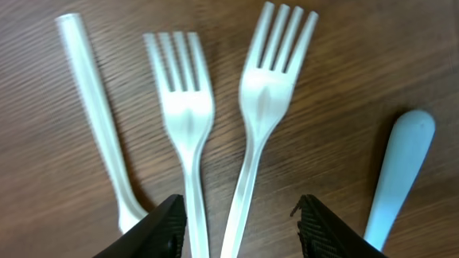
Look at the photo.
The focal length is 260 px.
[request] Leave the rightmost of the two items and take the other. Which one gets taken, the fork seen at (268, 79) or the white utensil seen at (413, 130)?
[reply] the fork
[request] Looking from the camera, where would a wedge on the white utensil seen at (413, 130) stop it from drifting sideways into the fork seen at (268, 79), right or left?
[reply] left
